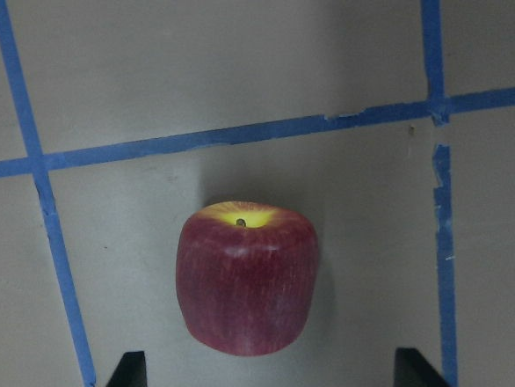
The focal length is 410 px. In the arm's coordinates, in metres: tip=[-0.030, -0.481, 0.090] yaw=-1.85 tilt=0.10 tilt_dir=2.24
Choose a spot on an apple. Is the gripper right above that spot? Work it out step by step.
Apple: at (246, 270)
Spot straight below the gripper: (267, 323)
Gap right in the image ≈ -0.009 m
Gap up in the image ≈ 0.027 m
Image right, in the arm's axes = (cos(yaw), sin(yaw)) = (cos(-1.85), sin(-1.85)) = (-0.276, -0.961)
Image up, in the arm's axes = (-sin(yaw), cos(yaw)) = (0.961, -0.276)
Move = gap right * image right + gap up * image up = -0.009 * (-0.276, -0.961) + 0.027 * (0.961, -0.276) = (0.028, 0.001) m
New position = tip + move = (-0.030, -0.481) + (0.028, 0.001) = (-0.002, -0.480) m
Length of the move = sqrt(0.028^2 + 0.001^2) = 0.028 m
Lined up (within 0.02 m)? 0.028 >= 0.02, so no
